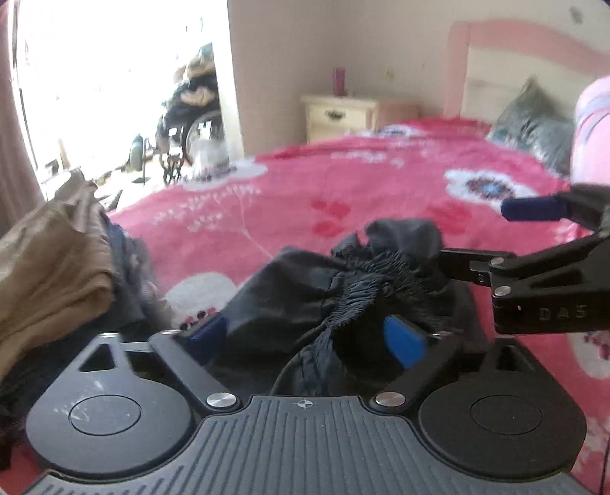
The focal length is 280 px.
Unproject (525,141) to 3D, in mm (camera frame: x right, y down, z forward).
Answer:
(750, -381, 727)

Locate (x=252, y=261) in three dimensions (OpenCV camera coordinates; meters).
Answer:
(-0.066, 0.012, 0.327)

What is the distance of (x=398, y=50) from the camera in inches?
48.80

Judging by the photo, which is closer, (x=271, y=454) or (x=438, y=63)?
(x=271, y=454)

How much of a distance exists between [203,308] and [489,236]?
1.220 feet

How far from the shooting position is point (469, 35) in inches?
34.46

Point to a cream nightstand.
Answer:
[339, 114]

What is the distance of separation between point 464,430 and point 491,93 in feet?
4.63

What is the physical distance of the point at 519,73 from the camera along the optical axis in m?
0.78

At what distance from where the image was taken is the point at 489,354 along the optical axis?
0.239 feet

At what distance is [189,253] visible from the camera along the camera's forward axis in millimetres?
350

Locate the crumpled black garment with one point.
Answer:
(335, 289)

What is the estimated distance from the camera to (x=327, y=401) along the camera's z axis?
0.202 feet

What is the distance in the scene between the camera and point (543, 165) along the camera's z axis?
2.105ft

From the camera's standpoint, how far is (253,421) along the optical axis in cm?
5.4

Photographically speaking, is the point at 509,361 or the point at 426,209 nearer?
the point at 509,361

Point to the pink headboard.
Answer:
(534, 42)

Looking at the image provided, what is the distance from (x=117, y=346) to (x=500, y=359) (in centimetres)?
12.7

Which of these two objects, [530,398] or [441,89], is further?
[441,89]

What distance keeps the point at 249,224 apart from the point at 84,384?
1.161 feet

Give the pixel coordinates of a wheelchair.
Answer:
(190, 126)

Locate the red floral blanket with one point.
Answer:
[381,183]
